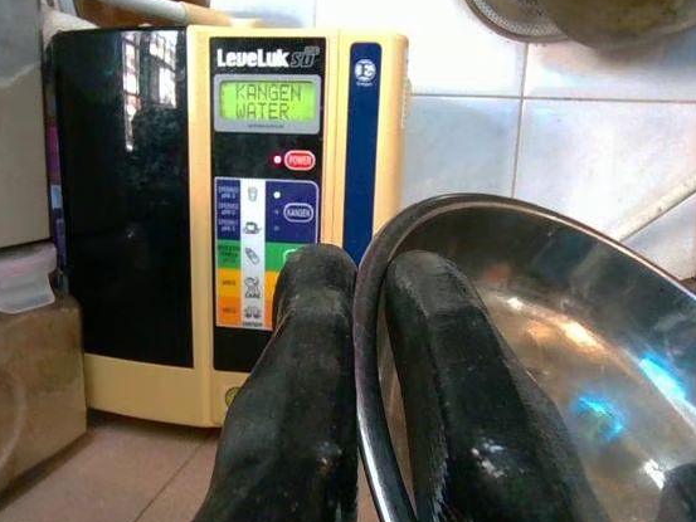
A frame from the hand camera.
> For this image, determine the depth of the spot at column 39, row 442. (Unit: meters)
0.315 meters
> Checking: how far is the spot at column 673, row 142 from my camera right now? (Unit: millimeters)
452 millimeters
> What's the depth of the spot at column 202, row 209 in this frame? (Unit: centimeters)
33.2 centimeters
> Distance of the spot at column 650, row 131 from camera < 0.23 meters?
no
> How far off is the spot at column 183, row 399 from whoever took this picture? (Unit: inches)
14.1 inches
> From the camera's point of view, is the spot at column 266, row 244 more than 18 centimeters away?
yes
